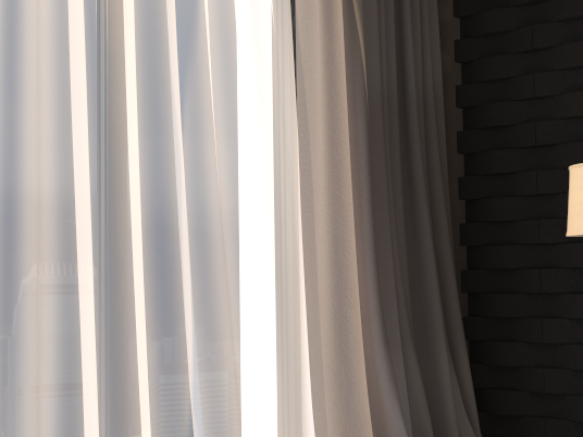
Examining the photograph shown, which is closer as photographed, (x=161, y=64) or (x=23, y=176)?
(x=23, y=176)

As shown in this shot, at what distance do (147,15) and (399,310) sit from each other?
1.50 meters

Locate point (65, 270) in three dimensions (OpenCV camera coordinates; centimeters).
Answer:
(-56, 13, 257)

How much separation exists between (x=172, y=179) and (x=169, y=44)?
0.39 m

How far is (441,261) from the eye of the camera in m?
3.99

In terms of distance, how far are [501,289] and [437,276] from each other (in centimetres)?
28

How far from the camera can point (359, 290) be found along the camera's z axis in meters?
3.57

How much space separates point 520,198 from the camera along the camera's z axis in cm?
384

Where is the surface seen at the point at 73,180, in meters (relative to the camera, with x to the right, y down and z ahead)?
(-0.55, -0.10, 2.57)

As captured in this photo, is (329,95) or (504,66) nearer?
(329,95)

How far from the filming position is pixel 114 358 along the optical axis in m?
2.71

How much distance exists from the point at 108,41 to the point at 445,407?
1.94 meters

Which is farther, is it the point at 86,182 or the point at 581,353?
the point at 581,353

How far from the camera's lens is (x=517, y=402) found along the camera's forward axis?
383 cm

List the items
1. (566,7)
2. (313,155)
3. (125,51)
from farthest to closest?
(566,7)
(313,155)
(125,51)

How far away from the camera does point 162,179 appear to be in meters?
2.86

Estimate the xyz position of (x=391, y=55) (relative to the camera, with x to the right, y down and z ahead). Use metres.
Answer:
(0.40, -0.66, 3.86)

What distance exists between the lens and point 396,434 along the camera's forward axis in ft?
11.5

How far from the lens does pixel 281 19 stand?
133 inches

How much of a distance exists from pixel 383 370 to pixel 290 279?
497mm

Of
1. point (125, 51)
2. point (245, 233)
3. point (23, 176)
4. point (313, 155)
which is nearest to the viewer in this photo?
point (23, 176)

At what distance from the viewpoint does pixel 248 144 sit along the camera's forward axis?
10.3 feet

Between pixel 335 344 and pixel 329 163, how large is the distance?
650 millimetres
